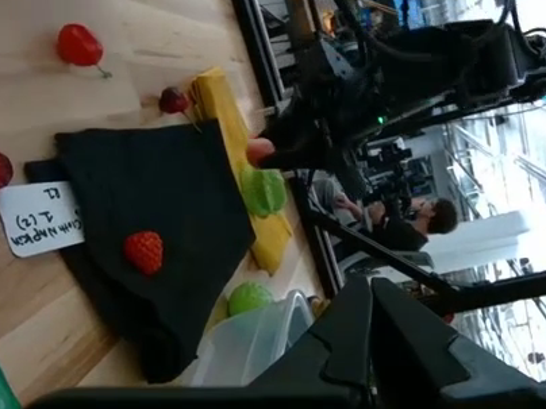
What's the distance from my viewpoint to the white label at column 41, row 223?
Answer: 22.5 centimetres.
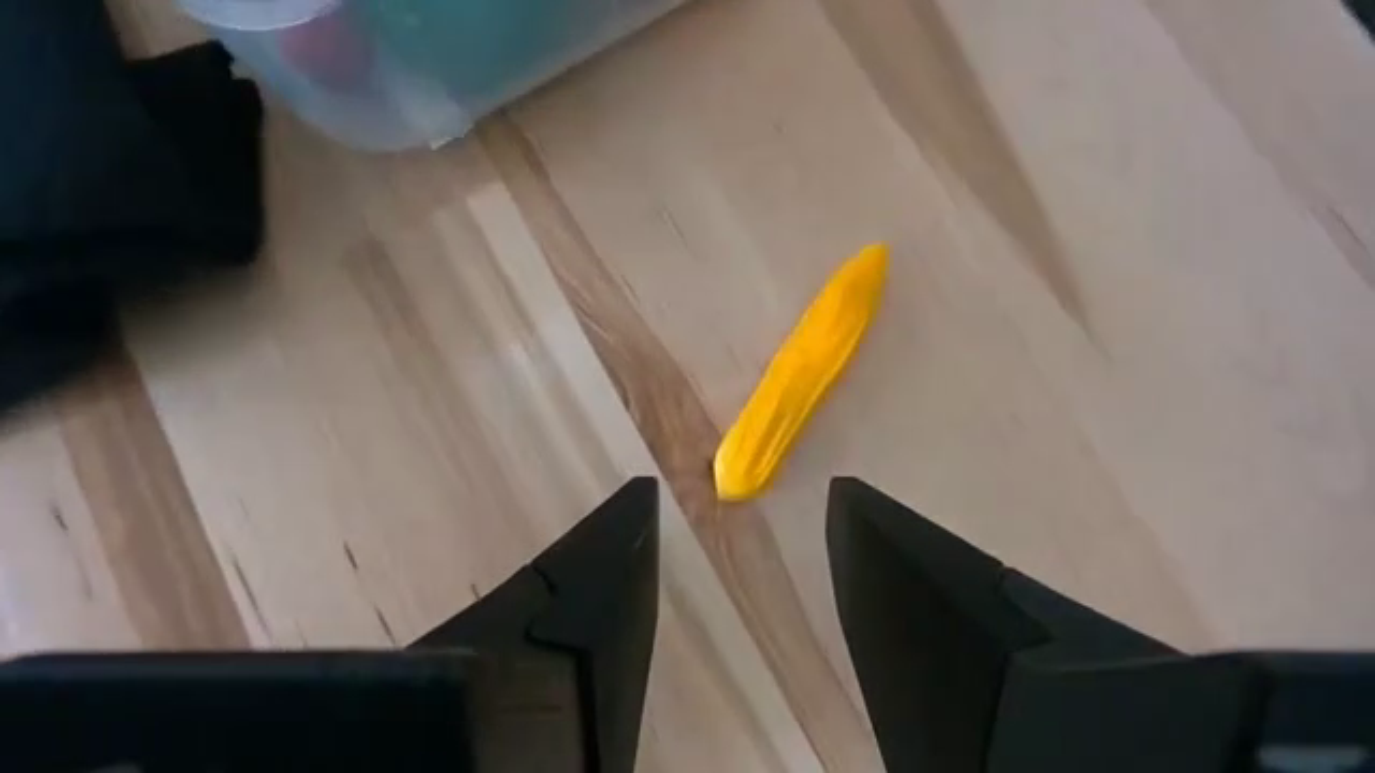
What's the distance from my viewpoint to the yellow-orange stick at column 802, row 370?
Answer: 14.6 centimetres.
